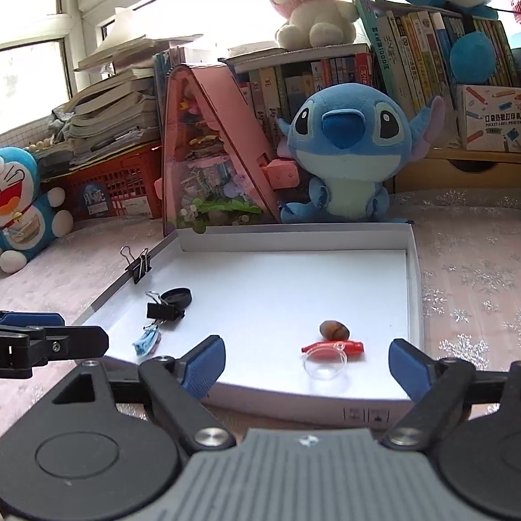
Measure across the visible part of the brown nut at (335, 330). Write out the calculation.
Physical size ~ 2.3 cm
Edges: (320, 330), (349, 330)
Size in pixels = 349 - 320 = 29 px
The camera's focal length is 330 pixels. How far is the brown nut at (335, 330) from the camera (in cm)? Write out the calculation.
Depth = focal length * physical size / size in pixels = 330 * 2.3 / 29 = 26.2 cm
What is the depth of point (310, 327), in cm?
27.9
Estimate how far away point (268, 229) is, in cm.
39.4
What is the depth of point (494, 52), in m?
0.348
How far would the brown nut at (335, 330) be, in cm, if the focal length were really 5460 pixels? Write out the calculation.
Depth = focal length * physical size / size in pixels = 5460 * 2.3 / 29 = 433.0 cm
